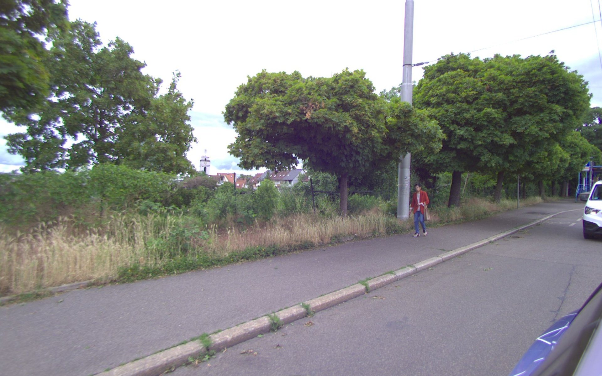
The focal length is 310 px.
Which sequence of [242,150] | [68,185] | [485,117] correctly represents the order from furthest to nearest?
1. [485,117]
2. [242,150]
3. [68,185]

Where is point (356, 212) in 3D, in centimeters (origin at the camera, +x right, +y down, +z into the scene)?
(200, 89, 1037)

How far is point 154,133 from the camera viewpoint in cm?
1228

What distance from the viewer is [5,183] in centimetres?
451

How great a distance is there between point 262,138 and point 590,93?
39.9ft

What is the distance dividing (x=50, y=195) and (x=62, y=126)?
1068 centimetres

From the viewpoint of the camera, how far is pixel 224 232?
6.56 metres

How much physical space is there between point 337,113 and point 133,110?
11698mm

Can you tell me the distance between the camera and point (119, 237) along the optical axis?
526 centimetres

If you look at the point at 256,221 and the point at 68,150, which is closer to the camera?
the point at 256,221

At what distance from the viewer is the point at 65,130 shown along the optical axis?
1335 centimetres

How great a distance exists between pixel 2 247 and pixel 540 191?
127 feet

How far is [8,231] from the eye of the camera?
4.52m

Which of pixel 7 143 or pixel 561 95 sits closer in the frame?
pixel 561 95

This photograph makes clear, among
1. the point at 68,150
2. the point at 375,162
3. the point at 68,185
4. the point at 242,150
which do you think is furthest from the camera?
the point at 68,150

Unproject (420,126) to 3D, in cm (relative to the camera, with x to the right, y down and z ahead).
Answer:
(318, -144, 799)

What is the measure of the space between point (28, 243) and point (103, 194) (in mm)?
1200

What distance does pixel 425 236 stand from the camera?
9052 millimetres

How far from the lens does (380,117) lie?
7.30 metres

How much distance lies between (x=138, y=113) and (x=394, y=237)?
1038cm

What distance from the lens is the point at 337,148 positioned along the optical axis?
7718 millimetres

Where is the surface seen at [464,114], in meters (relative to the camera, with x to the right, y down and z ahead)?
(6.00, -2.42, 11.16)
